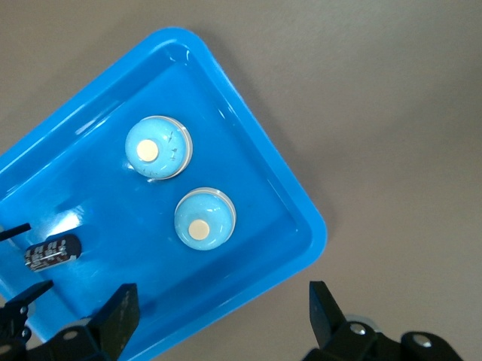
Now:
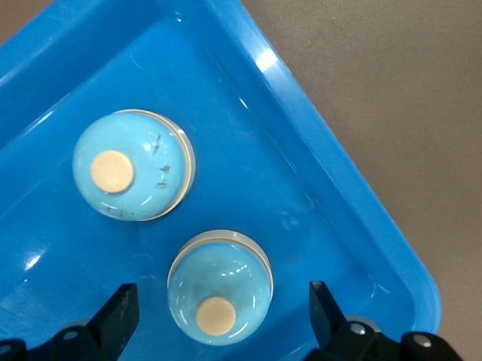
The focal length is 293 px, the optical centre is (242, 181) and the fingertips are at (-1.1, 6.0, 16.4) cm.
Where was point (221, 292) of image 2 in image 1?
[203, 218]
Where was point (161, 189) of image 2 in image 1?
[172, 161]
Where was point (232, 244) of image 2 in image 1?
[211, 194]
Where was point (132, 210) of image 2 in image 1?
[156, 171]
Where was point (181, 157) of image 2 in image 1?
[183, 143]
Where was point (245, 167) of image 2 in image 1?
[222, 152]
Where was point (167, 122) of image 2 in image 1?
[176, 123]
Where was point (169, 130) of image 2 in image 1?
[177, 128]
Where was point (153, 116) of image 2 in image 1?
[168, 120]
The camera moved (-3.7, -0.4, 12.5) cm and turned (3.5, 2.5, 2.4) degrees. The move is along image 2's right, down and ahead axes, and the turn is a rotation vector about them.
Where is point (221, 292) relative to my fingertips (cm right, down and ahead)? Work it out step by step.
Same point in image 1: (203, 218)
Lens distortion: small
With the camera's turn undone = (203, 218) rotated by (-3.5, -2.5, -2.4) degrees = (191, 239)
Disparity in y = 239 - 292 = -53 px
Pixels from centre = 239 - 181 = 58 px
Depth = (focal length · move down - pixels from centre · move ahead) / disparity = (293 · (-0.4) - 58 · 12.5) / (-53) = (-117.2 - 725) / (-53) = -842.2 / (-53) = 15.9 cm
Right of the camera = (x - centre x) · depth / focal length = (221 - 242) · 15.9 / 293 = -1.1 cm
Down from the camera = (y - centre y) · depth / focal length = (292 - 181) · 15.9 / 293 = 6.0 cm
From the fingertips = (right, down, depth) - fingertips = (-1.1, 6.0, 15.9) - (-1.1, 6.0, 16.4) = (0.0, 0.0, -0.5) cm
Is that point where the fingertips would close? yes
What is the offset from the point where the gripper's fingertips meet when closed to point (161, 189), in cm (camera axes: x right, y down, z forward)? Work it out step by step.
Same point in image 1: (172, 161)
Lens distortion: small
With the camera's turn undone = (172, 161) rotated by (-3.5, -2.5, -2.4) degrees = (158, 182)
Disparity in y = 182 - 189 = -7 px, too small to triangulate
Estimated depth ≈ 14.7 cm
Right of the camera = (x - centre x) · depth / focal length = (161 - 242) · 14.7 / 293 = -4.1 cm
Down from the camera = (y - centre y) · depth / focal length = (189 - 181) · 14.7 / 293 = 0.4 cm
From the fingertips = (right, down, depth) - fingertips = (-4.1, 0.4, 14.7) - (-1.1, 6.0, 16.4) = (-3.0, -5.6, -1.7) cm
Is that point where the fingertips would close? no
